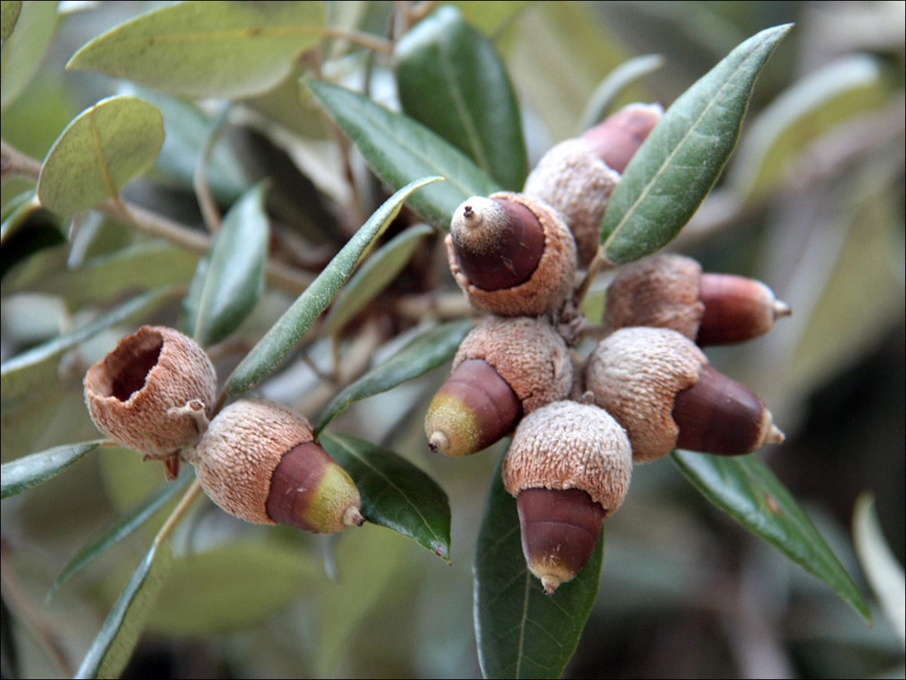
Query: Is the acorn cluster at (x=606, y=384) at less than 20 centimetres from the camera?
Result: Yes.
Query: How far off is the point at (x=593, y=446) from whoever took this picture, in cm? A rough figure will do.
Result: I'd say 13 centimetres.
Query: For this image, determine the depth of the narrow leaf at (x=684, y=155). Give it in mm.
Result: I'd say 138 millimetres.
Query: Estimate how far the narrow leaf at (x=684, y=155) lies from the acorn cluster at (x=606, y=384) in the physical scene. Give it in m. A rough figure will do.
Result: Around 0.03 metres, point to point.
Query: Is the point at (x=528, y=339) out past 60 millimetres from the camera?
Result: Yes.
